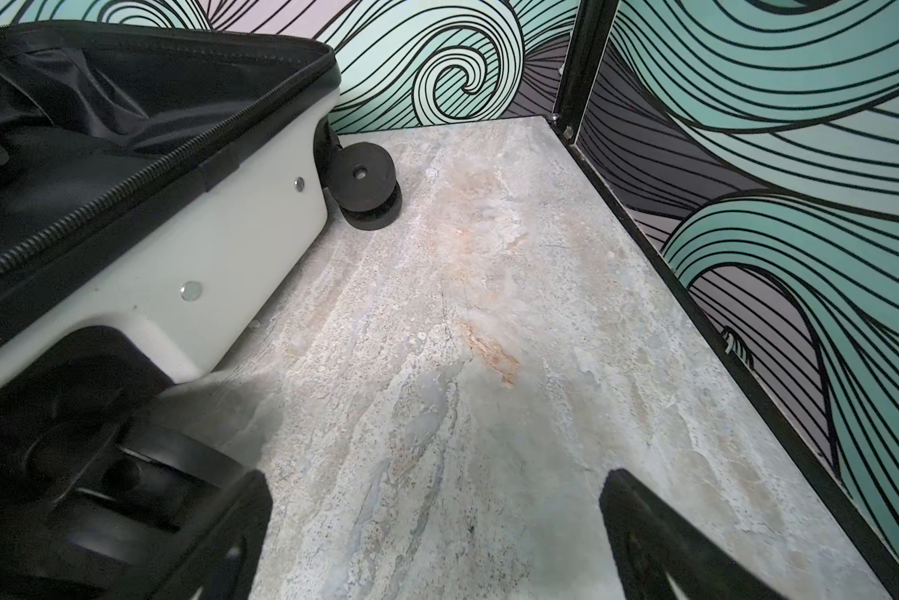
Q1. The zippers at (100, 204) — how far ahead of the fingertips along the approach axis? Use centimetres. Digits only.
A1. 6.8

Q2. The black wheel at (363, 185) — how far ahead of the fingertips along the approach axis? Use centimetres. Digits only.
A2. 22.1

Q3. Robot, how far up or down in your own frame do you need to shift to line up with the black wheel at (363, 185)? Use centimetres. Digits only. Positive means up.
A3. 4.2

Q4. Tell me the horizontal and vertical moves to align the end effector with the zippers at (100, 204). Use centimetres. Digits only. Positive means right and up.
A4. -12.9, 6.0

